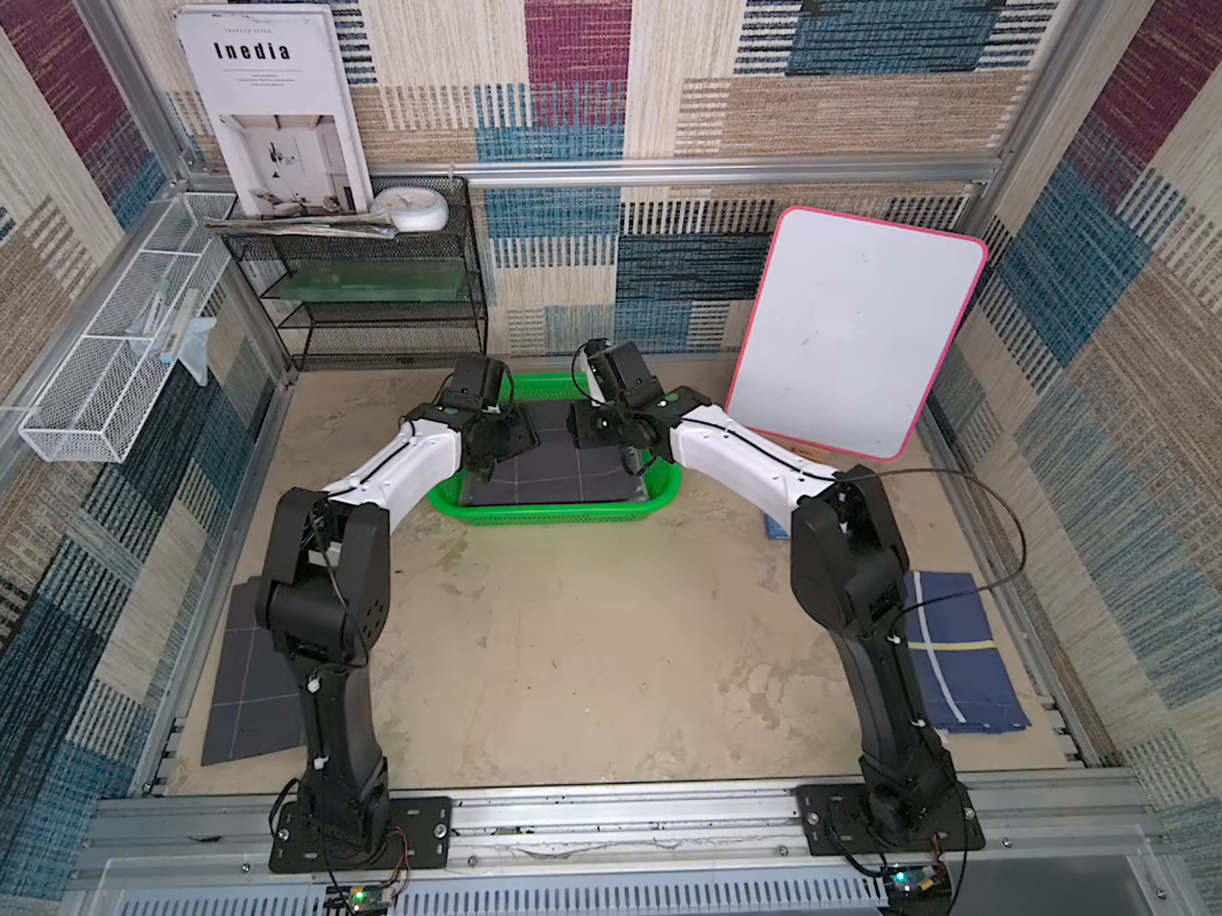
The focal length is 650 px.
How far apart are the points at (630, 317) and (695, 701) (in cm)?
66.2
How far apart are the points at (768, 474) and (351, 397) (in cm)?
81.9
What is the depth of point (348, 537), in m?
0.522
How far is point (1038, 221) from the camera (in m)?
0.911
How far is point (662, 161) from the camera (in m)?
0.966
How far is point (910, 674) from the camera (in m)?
0.622
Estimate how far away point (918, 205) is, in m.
1.033
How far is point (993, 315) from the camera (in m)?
1.019
